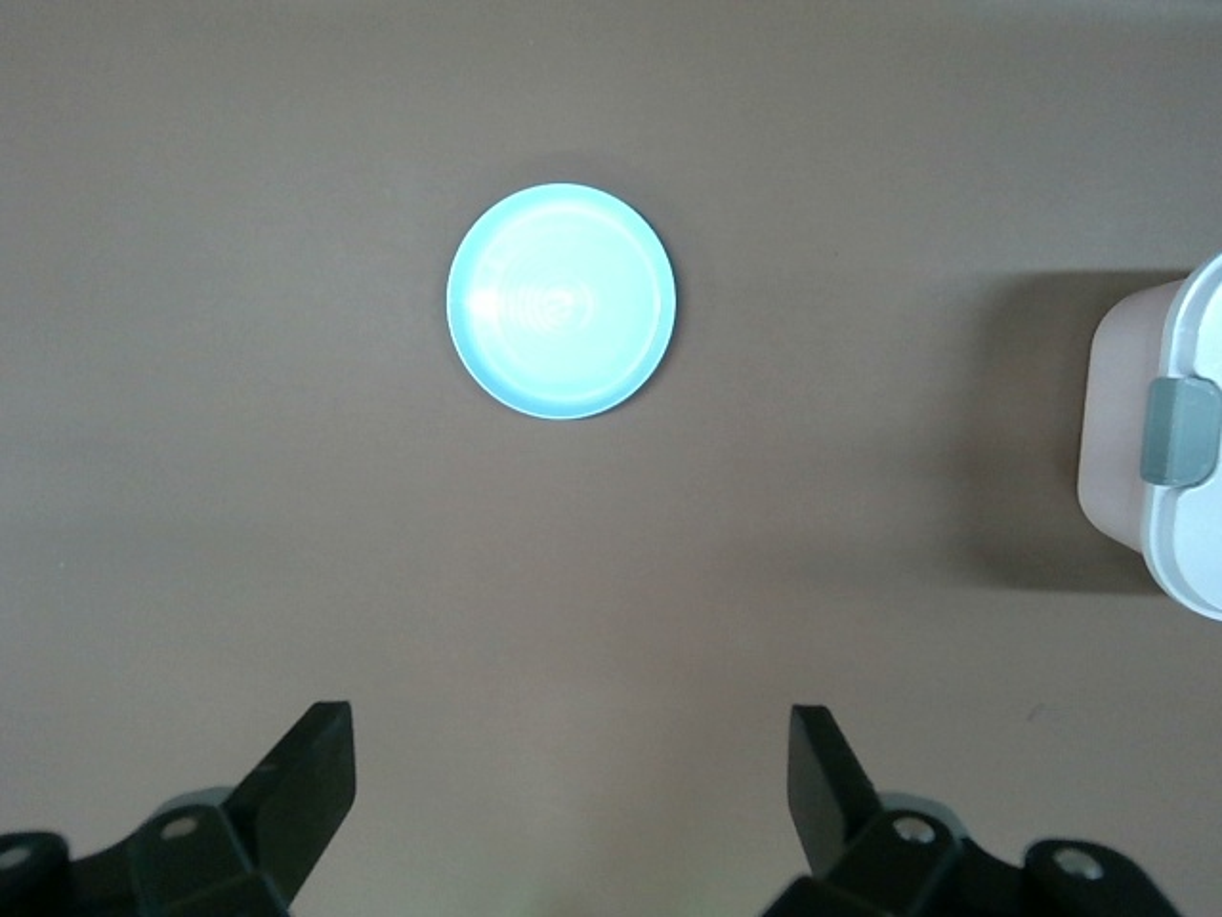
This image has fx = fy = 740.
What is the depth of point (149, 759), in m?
0.699
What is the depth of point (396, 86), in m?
0.596
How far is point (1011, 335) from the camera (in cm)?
58.5
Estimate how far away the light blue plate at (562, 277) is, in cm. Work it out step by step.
Real size ≈ 18.6 cm
Edge pixels: (561, 184), (561, 419)
Apparent size = 419 − 184 = 235 px
Depth = focal length × real size / apparent size = 740 × 18.6 / 235 = 58.6 cm
